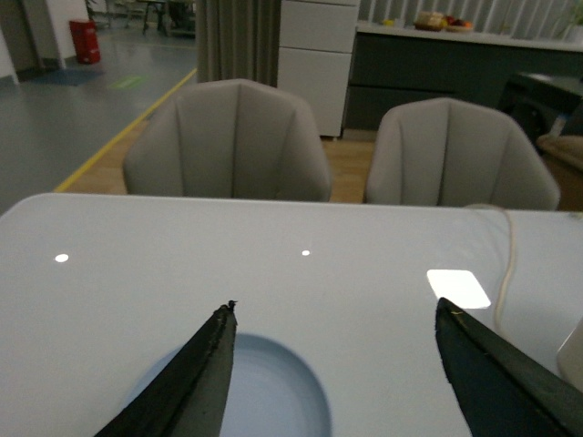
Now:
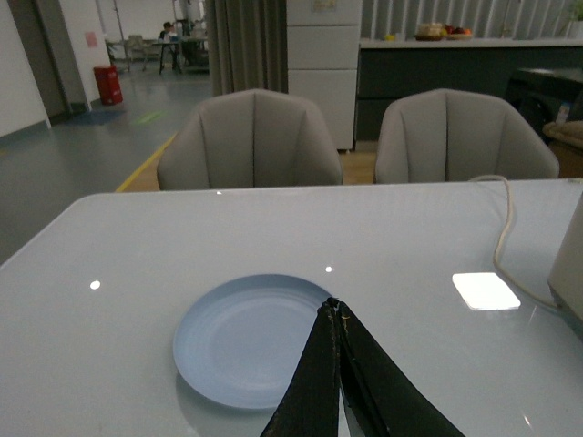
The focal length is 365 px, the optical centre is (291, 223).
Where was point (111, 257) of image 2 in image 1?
[53, 284]
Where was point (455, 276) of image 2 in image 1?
hidden
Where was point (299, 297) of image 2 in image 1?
[272, 362]
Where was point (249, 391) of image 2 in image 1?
out of view
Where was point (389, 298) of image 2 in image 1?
[377, 367]
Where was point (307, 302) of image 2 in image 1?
[279, 371]
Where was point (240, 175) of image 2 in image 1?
[217, 175]
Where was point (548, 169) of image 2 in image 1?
[549, 197]
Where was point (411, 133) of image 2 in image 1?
[408, 144]
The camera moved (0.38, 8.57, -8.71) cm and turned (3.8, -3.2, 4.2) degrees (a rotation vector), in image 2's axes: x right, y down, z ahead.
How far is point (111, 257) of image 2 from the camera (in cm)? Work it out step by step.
Match in image 1: (53, 284)
Lens distortion: small
Without the rotation = (53, 284) rotated by (-3.8, 3.2, -4.2) degrees = (84, 323)
Shift in y = 323 − 257 = 66 px
Pixels from centre = 323 − 223 = 100 px
Depth = (focal length × move down − pixels from centre × move ahead) / shift = (365 × 8.57 − 100 × (-8.71)) / 66 = (3128.05 − (-871)) / 66 = 3999.05 / 66 = 60.6 cm
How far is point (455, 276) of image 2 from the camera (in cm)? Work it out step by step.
Match in image 1: hidden, so can't triangulate
Estimated depth ≈ 53.1 cm
